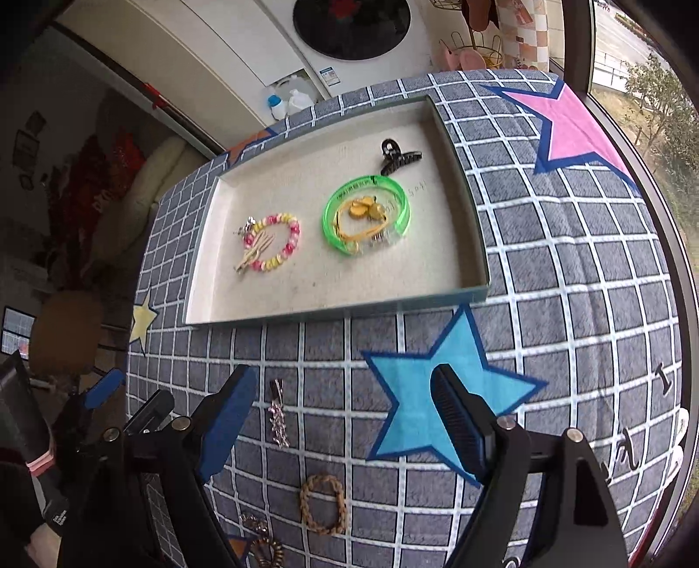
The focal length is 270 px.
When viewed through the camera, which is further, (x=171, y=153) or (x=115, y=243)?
(x=115, y=243)

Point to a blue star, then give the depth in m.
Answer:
(419, 393), 0.177 m

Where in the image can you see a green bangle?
[331,219]

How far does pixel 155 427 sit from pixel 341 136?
0.332m

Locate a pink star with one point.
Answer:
[572,127]

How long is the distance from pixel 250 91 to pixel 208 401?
134.4 cm

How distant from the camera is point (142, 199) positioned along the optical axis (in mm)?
833

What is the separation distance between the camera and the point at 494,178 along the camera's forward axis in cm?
19.1

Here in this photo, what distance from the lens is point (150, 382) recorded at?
32.4 centimetres

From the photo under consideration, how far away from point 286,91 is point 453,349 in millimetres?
1429

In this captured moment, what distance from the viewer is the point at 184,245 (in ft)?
1.198

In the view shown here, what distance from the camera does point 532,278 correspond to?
0.529 feet

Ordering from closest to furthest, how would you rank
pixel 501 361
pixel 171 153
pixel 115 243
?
1. pixel 501 361
2. pixel 171 153
3. pixel 115 243

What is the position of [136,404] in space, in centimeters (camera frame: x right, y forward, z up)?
(-35.4, 33.5, -18.3)

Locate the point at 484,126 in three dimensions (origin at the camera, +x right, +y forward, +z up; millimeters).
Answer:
(147, 207, 177)

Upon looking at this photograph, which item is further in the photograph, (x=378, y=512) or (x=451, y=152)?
(x=451, y=152)

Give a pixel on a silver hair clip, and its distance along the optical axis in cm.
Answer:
[278,420], 21.0 cm

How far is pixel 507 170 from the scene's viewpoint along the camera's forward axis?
186mm

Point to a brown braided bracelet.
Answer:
[322,505]

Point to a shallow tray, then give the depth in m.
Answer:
(327, 309), 0.188 m

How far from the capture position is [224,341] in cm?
26.9

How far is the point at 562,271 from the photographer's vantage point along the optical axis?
5.92 inches

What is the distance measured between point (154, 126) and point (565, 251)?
5.130 ft
